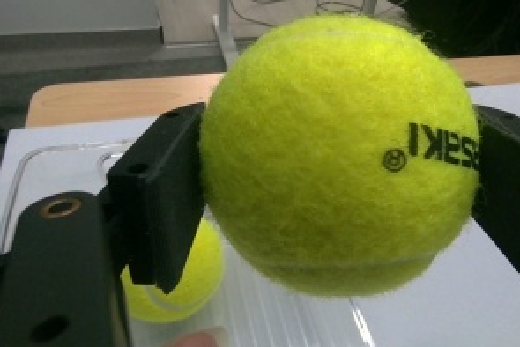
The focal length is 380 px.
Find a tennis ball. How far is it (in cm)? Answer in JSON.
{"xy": [339, 141], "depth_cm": 7.6}
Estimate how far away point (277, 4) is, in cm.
225.0
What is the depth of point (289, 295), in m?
0.262
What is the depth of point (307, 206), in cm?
7.9
